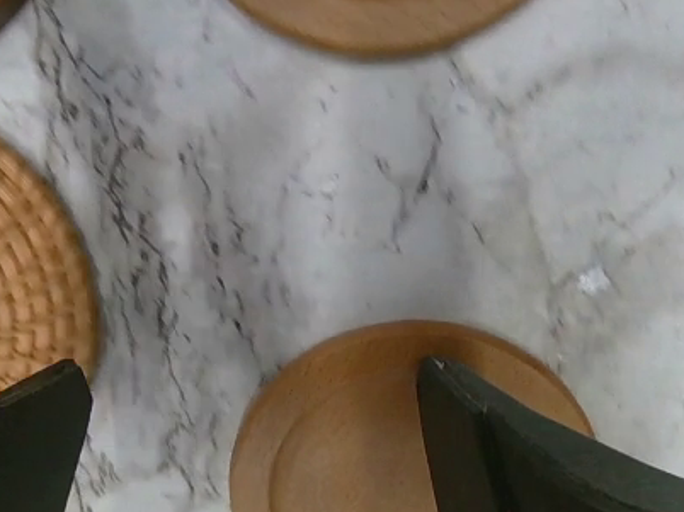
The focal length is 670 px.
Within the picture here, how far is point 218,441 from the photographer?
167 millimetres

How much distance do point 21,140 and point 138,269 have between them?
4.0cm

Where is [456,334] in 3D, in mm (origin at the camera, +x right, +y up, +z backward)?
(26, -18, -153)

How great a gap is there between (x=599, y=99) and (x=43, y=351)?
0.139m

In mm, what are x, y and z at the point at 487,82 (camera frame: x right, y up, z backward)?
(30, 36, -145)

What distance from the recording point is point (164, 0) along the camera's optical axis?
14.2cm

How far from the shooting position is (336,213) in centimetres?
15.2

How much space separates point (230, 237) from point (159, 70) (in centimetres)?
4.0

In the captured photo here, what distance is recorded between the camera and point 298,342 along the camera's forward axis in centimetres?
15.9

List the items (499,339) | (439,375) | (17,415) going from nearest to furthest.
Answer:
(17,415) → (439,375) → (499,339)

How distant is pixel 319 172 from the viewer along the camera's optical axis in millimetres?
150

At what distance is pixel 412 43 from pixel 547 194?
0.145 feet

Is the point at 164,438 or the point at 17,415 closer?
the point at 17,415

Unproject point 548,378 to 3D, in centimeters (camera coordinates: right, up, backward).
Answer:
(4.7, -2.8, -15.4)

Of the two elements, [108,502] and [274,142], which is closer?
[274,142]

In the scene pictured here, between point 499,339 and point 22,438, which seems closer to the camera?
point 22,438

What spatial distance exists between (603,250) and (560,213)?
0.042 ft

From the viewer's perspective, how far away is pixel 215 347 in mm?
160

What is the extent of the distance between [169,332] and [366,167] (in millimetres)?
62

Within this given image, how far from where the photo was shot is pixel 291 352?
160 millimetres

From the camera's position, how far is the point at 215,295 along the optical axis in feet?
0.516

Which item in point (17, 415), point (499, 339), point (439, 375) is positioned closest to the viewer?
point (17, 415)

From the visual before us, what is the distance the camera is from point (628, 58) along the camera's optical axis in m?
0.143
